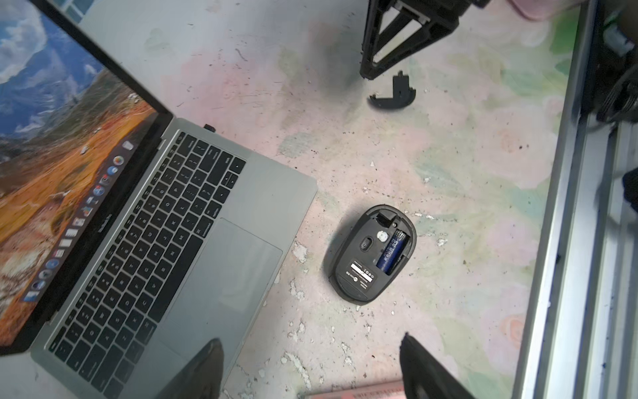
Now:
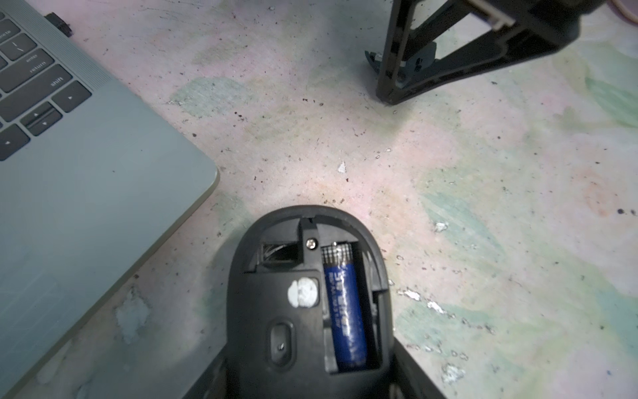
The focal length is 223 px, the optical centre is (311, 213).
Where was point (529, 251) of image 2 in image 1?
[473, 180]
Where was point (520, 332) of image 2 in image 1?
[471, 218]
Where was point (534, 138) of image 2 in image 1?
[471, 119]
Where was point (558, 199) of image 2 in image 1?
[486, 149]
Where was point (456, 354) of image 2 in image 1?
[442, 234]
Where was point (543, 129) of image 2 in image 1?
[476, 111]
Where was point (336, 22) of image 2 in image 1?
[347, 79]
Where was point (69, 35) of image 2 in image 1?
[215, 132]
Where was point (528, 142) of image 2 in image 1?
[468, 122]
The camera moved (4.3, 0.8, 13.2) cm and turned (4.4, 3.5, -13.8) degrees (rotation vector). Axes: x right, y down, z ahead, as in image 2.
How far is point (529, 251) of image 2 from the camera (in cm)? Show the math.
Same point in image 1: (473, 180)
Lens distortion: small
Corrected for the turn = (473, 180) rotated by (-4.4, -3.5, 13.8) degrees = (454, 234)
Disparity in x = 454 - 529 = -75 px
Pixels from centre = 454 - 311 = 143 px
Depth = (focal length * move right - pixels from centre * move ahead) / disparity = (223 * 4.3 - 143 * 13.2) / (-75) = (958.9 - 1887.6) / (-75) = -928.7 / (-75) = 12.4 cm
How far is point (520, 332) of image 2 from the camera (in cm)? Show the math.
Same point in image 1: (471, 218)
Lens distortion: small, but non-square pixels can throw off triangulation
Estimated depth: about 10.6 cm
